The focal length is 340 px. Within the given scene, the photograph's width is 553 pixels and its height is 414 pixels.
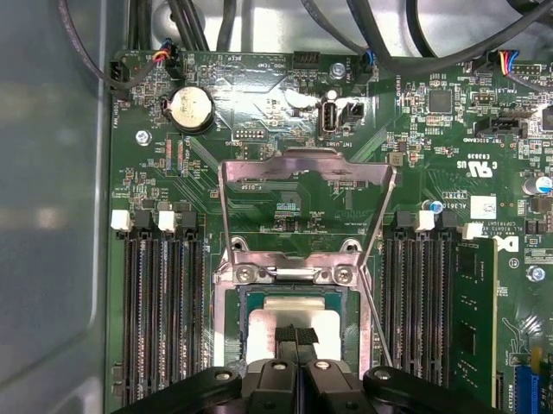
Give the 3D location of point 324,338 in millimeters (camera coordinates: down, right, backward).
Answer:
(60, 23, -160)

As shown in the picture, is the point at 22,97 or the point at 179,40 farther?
the point at 179,40

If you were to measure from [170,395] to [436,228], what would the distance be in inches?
5.15

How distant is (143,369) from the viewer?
16.4 cm

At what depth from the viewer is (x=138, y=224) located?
0.151 metres

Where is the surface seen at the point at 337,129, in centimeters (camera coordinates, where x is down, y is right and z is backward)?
(-4.1, 3.0, -17.0)

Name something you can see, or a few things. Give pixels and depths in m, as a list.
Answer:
- cpu (266, 329): 0.160 m
- motherboard (259, 129): 0.169 m
- open socket (244, 309): 0.162 m

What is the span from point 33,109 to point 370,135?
142 millimetres

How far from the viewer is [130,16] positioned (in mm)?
183

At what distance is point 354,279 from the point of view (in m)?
0.165

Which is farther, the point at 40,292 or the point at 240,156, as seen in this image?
the point at 240,156

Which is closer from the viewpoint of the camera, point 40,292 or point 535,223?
point 40,292

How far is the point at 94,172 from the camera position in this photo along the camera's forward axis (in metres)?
0.159

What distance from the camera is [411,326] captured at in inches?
6.57

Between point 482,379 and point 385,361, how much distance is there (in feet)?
0.137

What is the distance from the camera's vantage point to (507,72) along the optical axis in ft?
0.507

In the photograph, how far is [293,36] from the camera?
0.184m
